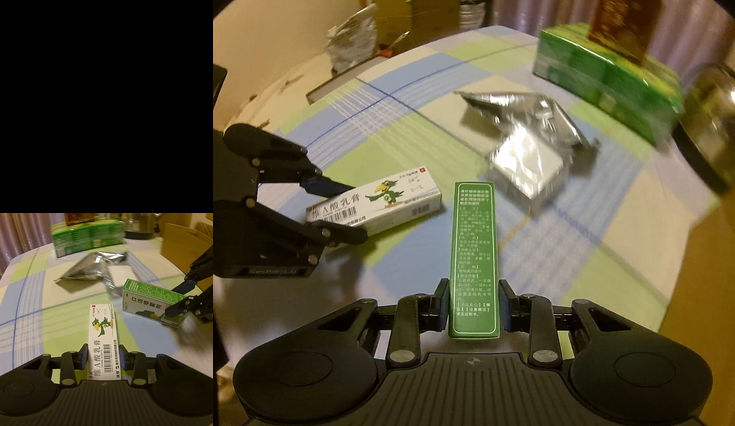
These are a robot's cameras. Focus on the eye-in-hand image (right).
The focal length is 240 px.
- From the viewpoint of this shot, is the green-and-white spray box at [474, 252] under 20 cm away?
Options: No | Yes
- Yes
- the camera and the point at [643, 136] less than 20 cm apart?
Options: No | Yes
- No
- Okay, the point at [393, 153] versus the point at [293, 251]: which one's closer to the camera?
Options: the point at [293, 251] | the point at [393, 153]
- the point at [293, 251]
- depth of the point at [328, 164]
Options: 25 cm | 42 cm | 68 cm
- 25 cm
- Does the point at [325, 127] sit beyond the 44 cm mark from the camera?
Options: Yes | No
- No
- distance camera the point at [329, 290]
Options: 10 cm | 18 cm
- 18 cm
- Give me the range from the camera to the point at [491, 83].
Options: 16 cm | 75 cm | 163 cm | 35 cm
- 35 cm
